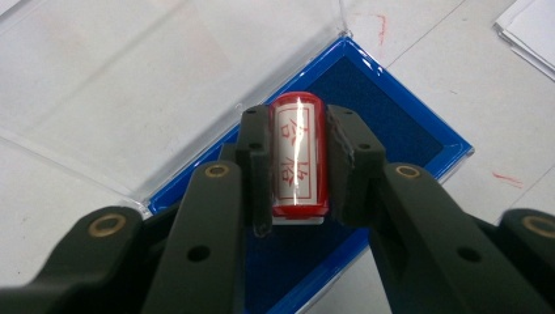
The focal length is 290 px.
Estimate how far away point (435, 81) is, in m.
0.154
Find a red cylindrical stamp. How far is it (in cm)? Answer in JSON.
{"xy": [297, 110], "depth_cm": 10.7}
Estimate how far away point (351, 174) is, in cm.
8.3
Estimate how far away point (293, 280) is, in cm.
12.5
